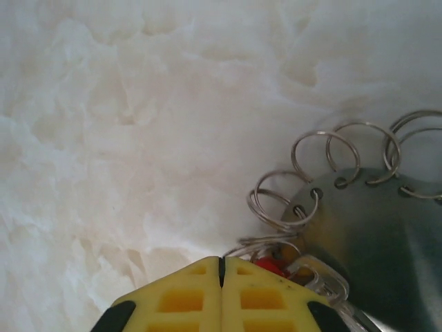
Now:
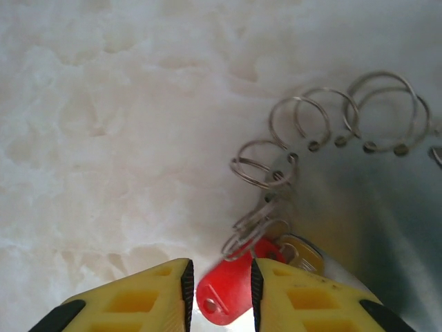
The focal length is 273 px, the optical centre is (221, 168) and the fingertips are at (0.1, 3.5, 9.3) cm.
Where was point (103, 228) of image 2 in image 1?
[125, 222]
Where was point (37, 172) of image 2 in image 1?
[61, 154]
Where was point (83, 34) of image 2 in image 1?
[121, 10]
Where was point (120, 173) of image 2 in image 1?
[147, 167]
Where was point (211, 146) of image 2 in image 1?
[249, 152]
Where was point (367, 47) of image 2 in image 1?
out of view
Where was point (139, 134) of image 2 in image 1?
[172, 129]
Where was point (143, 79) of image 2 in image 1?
[182, 69]
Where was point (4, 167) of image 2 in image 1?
[28, 144]
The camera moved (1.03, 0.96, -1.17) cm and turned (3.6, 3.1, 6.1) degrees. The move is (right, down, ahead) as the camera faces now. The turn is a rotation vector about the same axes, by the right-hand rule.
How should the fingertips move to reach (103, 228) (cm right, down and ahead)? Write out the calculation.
In image 1: (125, 222)
Lens distortion: small
With the camera's turn undone = (125, 222) rotated by (-3.6, -3.1, -6.1) degrees = (114, 252)
Parallax in y = 252 - 228 = 24 px
Pixels from centre = 252 - 168 = 84 px
Depth = (focal length * move down - pixels from centre * move ahead) / parallax = (273 * 0.96 - 84 * (-1.17)) / 24 = (262.08 - (-98.28)) / 24 = 360.36 / 24 = 15.0 cm
Right of the camera = (x - centre x) * depth / focal length = (103 - 221) * 15.0 / 273 = -6.5 cm
Down from the camera = (y - centre y) * depth / focal length = (228 - 168) * 15.0 / 273 = 3.3 cm
From the fingertips = (right, down, depth) - fingertips = (-6.5, 3.3, 15.0) - (0.1, 3.5, 9.3) = (-6.6, -0.2, 5.7) cm
Between the fingers? no
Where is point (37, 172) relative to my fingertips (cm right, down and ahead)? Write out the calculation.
In image 1: (61, 154)
Lens distortion: small
With the camera's turn undone = (61, 154) rotated by (-3.6, -3.1, -6.1) degrees = (41, 189)
Parallax in y = 189 - 172 = 17 px
Pixels from centre = 189 - 168 = 21 px
Depth = (focal length * move down - pixels from centre * move ahead) / parallax = (273 * 0.96 - 21 * (-1.17)) / 17 = (262.08 - (-24.57)) / 17 = 286.65 / 17 = 16.9 cm
Right of the camera = (x - centre x) * depth / focal length = (37 - 221) * 16.9 / 273 = -11.4 cm
Down from the camera = (y - centre y) * depth / focal length = (172 - 168) * 16.9 / 273 = 0.2 cm
From the fingertips = (right, down, depth) - fingertips = (-11.4, 0.2, 16.9) - (0.1, 3.5, 9.3) = (-11.5, -3.3, 7.6) cm
Between the fingers? no
